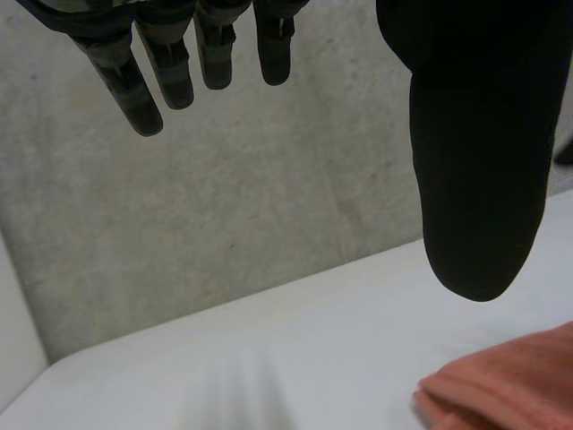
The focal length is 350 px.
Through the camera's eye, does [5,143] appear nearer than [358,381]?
No

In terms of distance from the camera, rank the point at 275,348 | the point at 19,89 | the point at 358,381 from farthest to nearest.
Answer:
the point at 19,89
the point at 275,348
the point at 358,381

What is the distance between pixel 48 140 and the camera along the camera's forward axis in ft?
1.936

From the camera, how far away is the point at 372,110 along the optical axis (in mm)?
696

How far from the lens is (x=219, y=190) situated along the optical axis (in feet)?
2.130

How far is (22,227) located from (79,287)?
5.38 inches

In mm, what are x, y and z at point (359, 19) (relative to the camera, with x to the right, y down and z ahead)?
(140, -388, 680)

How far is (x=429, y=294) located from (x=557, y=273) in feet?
0.543

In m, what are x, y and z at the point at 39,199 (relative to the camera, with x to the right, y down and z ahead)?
(-0.422, -0.032, 0.593)

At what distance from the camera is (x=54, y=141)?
0.592 m

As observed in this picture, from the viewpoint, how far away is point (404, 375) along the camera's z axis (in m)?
0.338

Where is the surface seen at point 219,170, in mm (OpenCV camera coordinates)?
(-124, -87, 647)

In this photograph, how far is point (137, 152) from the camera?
0.618 m

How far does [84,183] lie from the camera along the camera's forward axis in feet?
1.985

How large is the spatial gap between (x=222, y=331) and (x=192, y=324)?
0.282ft

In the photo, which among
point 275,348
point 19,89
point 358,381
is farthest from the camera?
point 19,89

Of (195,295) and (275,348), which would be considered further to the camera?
(195,295)

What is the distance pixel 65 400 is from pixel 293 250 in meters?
0.418

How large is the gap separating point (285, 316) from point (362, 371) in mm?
192

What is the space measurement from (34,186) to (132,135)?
18.3 cm

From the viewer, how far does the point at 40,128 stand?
58.7 centimetres

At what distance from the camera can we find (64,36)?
0.584 meters

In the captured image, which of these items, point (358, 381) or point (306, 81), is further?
point (306, 81)
